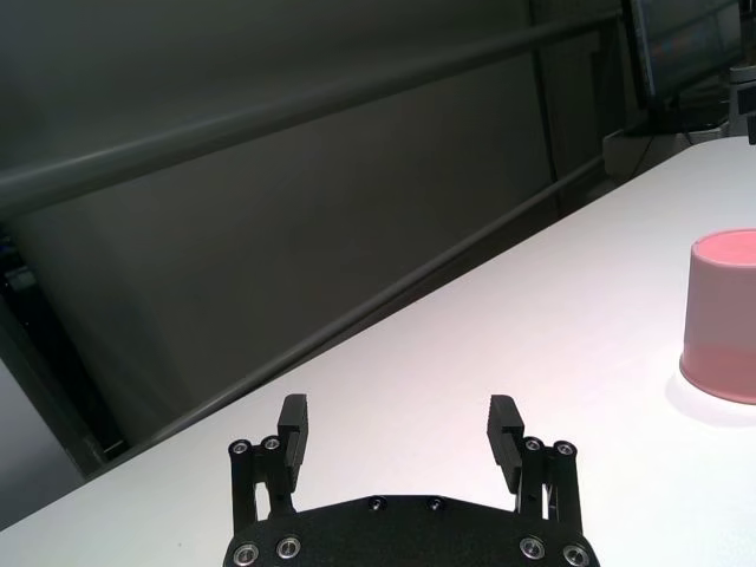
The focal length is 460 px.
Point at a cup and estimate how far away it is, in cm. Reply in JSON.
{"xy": [723, 312], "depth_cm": 24.0}
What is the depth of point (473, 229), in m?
1.253
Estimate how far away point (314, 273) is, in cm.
94.1
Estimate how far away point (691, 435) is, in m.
0.248
